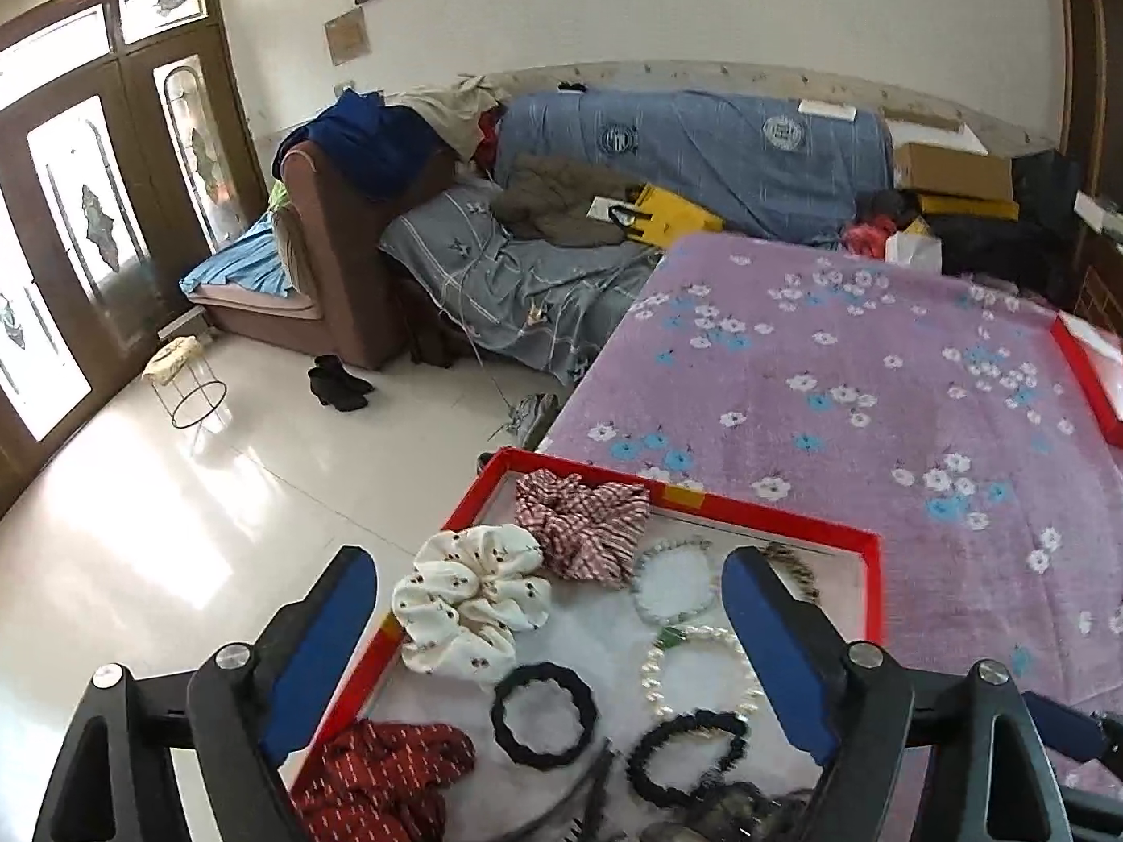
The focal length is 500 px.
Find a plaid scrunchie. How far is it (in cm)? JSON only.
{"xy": [582, 519], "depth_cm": 28.3}
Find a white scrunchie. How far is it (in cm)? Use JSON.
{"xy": [474, 608], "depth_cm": 24.8}
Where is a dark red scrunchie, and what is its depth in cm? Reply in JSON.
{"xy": [377, 786], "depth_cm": 16.4}
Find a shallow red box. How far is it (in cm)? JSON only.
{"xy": [872, 581], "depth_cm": 24.5}
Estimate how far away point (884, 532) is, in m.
0.287
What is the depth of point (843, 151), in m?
1.185
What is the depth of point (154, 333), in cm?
237.7
